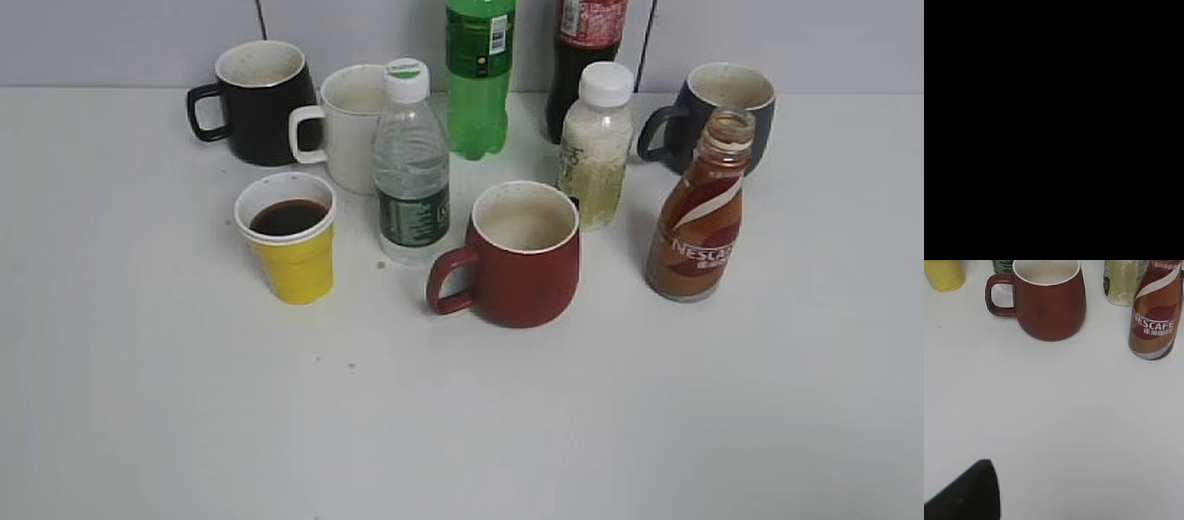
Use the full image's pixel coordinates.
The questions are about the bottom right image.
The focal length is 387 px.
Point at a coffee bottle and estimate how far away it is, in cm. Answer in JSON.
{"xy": [1158, 307], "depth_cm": 41.9}
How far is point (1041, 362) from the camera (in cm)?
47.0
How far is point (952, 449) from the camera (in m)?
0.40
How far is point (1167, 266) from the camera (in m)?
0.39
